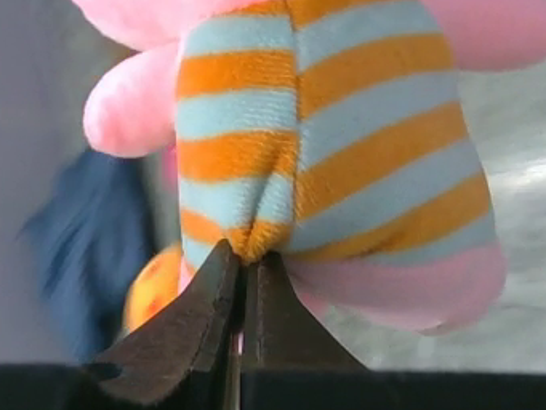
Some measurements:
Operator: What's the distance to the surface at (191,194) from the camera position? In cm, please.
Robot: About 13.8 cm.
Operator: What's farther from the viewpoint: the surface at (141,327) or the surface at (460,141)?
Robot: The more distant is the surface at (460,141).
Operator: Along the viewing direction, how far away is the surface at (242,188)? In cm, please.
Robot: Approximately 12.7 cm.
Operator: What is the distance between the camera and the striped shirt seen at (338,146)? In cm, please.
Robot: 12.3 cm from the camera.
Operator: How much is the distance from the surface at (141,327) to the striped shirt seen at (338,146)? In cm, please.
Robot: About 5.3 cm, straight-line.
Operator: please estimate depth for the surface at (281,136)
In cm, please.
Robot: The camera is 12.3 cm from the surface at (281,136).
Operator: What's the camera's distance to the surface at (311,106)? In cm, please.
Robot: Its depth is about 12.2 cm.
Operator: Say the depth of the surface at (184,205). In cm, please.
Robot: Its depth is about 14.2 cm.
